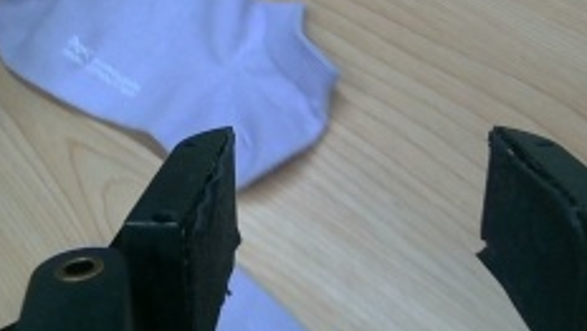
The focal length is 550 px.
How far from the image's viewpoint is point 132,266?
0.072 meters

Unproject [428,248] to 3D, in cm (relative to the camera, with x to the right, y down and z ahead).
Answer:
(4.4, 2.7, 17.8)

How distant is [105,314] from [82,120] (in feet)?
0.609

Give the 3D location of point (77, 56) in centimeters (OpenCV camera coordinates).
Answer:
(-9.4, -4.8, 24.0)

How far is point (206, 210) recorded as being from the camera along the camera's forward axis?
0.262 ft

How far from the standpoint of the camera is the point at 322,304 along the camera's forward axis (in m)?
0.174

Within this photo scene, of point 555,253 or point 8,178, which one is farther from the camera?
point 8,178

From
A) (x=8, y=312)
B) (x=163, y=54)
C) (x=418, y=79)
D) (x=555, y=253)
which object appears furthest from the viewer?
(x=163, y=54)

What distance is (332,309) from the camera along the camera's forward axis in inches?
6.81

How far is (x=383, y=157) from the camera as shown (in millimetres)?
199

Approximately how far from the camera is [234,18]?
23.6 cm

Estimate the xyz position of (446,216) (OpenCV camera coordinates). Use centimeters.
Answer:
(5.1, 1.7, 18.3)

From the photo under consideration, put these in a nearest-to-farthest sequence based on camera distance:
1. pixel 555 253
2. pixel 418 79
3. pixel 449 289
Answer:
pixel 555 253
pixel 449 289
pixel 418 79

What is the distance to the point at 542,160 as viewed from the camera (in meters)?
0.085

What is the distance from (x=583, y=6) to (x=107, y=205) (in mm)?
209

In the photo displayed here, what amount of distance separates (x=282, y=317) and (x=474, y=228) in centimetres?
6.8

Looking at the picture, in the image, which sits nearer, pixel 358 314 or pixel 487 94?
pixel 358 314

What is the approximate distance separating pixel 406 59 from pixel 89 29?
0.142 m

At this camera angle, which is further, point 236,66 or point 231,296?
point 236,66

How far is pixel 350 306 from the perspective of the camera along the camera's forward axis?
172 millimetres

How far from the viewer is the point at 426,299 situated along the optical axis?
17.0 centimetres

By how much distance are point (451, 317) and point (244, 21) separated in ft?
0.479
